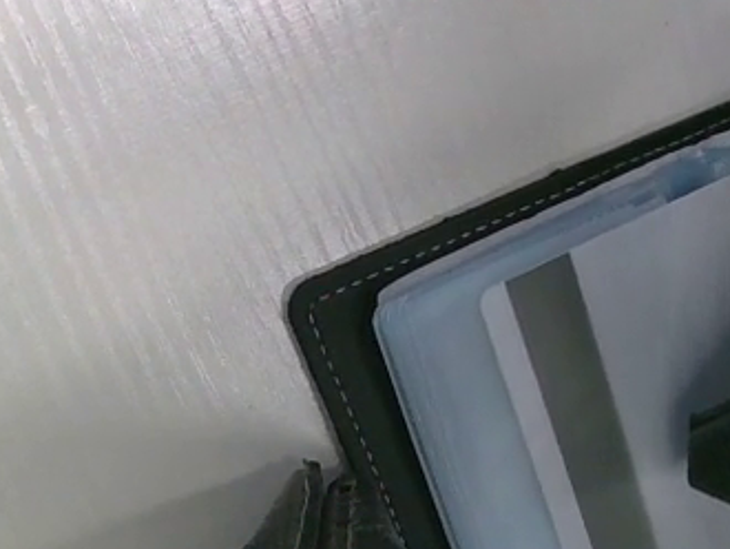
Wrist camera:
closer one (the point at [622, 242], the point at [49, 415]) - the point at [49, 415]
the point at [339, 308] observed depth - 14.2 centimetres
range to the point at [352, 220] - 14.4 centimetres
the point at [51, 91] distance from viewpoint - 12.6 centimetres
est. distance the point at [339, 308] to the point at [609, 209] - 5.0 centimetres
range to the point at [609, 209] - 15.2 centimetres
the point at [483, 9] depth estimate - 14.7 centimetres
